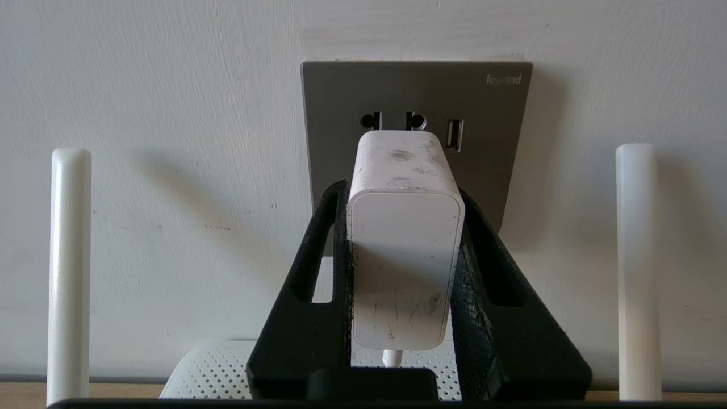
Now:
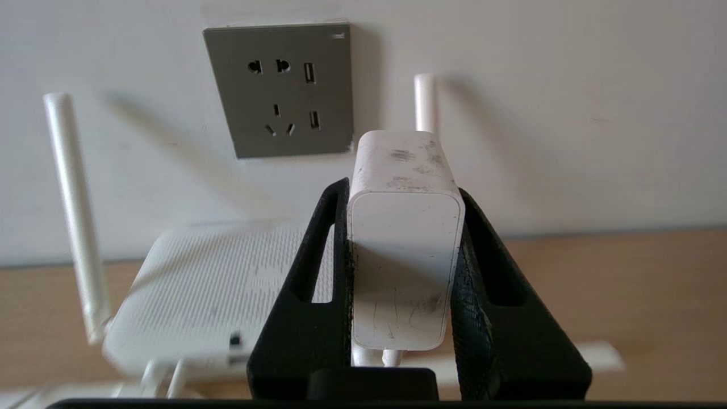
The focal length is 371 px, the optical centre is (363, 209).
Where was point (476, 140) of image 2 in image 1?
[682, 246]
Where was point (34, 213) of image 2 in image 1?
[17, 311]
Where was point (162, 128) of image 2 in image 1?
[212, 204]
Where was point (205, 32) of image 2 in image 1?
[304, 65]
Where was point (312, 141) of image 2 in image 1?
hidden
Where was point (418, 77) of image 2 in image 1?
[625, 148]
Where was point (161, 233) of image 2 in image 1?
[186, 347]
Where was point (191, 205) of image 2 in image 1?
[235, 313]
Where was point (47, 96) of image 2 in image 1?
[57, 152]
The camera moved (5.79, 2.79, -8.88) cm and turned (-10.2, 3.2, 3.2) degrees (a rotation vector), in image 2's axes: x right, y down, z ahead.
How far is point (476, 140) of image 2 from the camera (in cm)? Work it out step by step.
Same point in image 1: (682, 246)
Lens distortion: small
With the camera's turn undone = (682, 246) rotated by (10.2, -3.2, -3.2) degrees = (648, 163)
Shift in x = 648 - 476 = 172 px
Pixels from centre = 648 - 363 = 285 px
Depth = (focal length * move right - pixels from centre * move ahead) / shift = (371 * 5.79 - 285 * (-8.88)) / 172 = (2148.09 - (-2530.8)) / 172 = 4678.89 / 172 = 27.2 cm
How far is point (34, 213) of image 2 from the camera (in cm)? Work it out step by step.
Same point in image 1: (17, 311)
Lens distortion: small
With the camera's turn undone = (17, 311) rotated by (10.2, -3.2, -3.2) degrees = (-5, 266)
Shift in y = 266 - 213 = 53 px
Pixels from centre = 266 - 209 = 57 px
Depth = (focal length * move down - pixels from centre * move ahead) / shift = (371 * 2.79 - 57 * (-8.88)) / 53 = (1035.09 - (-506.16)) / 53 = 1541.25 / 53 = 29.1 cm
